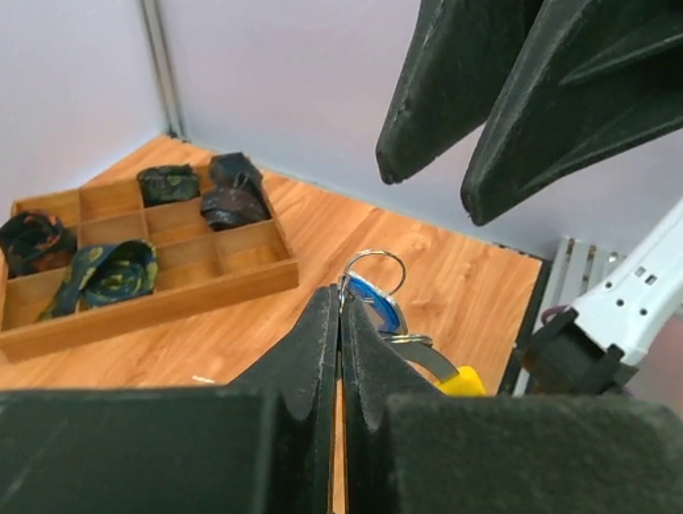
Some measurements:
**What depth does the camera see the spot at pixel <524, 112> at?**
It's roughly 0.114 m from the lens.

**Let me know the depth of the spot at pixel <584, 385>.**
Roughly 0.426 m.

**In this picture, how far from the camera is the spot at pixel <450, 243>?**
Close to 0.750 m.

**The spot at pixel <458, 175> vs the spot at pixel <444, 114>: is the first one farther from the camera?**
yes

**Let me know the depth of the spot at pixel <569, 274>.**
The depth is 0.706 m.

